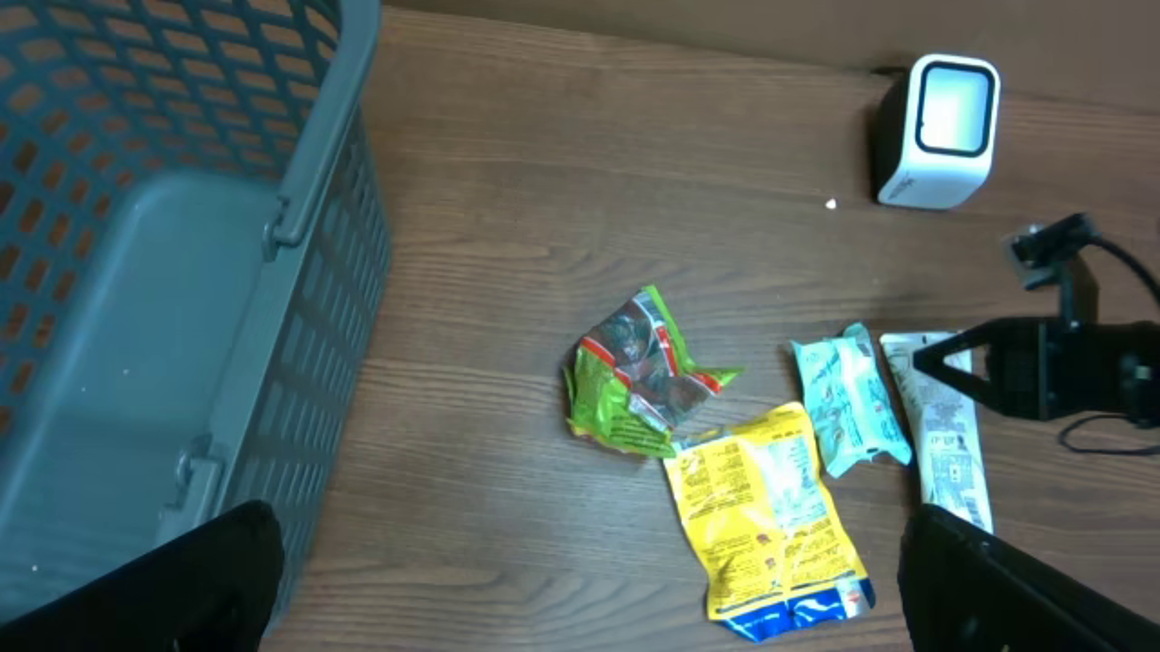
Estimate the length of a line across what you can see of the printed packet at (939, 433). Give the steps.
Actual size ≈ 5.5 cm
Endpoints: (916, 439), (976, 424)
Size in the image = √((976 - 916)² + (439 - 424)²) = 62 px
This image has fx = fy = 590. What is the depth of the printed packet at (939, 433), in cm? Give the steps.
Depth = focal length × actual size / size in the image = 590 × 5.5 / 62 = 52.3 cm
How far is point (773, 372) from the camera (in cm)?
53.8
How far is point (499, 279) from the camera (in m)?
0.540
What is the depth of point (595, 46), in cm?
62.3
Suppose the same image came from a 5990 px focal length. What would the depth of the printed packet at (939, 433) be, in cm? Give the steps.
Depth = focal length × actual size / size in the image = 5990 × 5.5 / 62 = 531.4 cm
